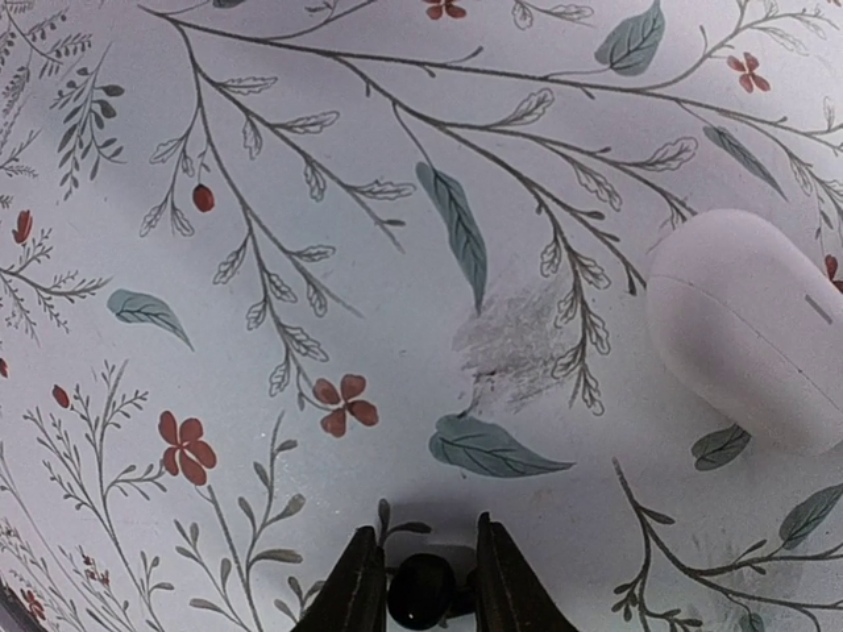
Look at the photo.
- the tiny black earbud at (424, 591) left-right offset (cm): 0.1 to the left
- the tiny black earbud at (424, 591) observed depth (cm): 8.7
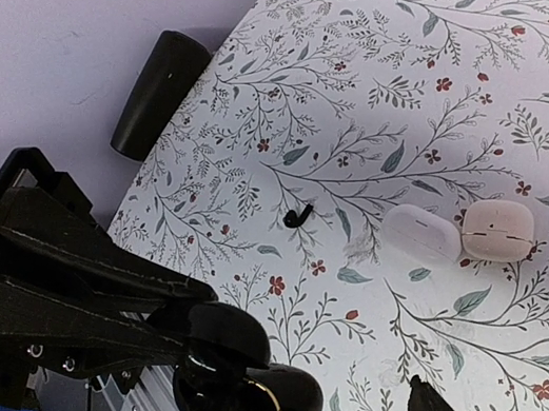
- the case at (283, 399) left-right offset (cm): 1.1 to the left
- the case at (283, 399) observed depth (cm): 8.8
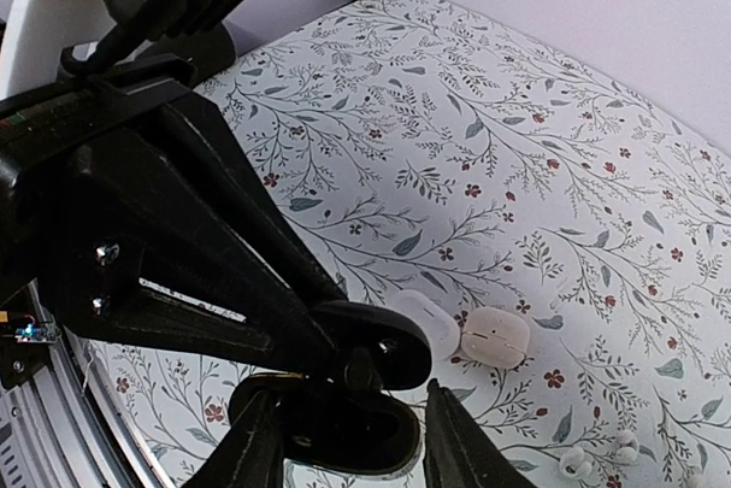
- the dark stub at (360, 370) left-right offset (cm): 0.2 to the right
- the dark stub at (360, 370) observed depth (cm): 9.6
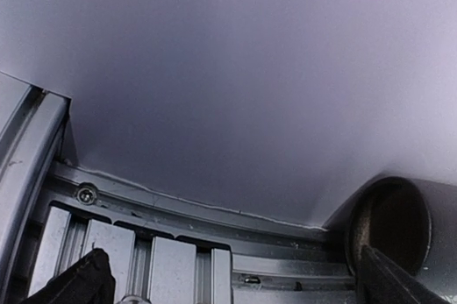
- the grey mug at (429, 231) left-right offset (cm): 10.0 to the right
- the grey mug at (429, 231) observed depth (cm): 12.3
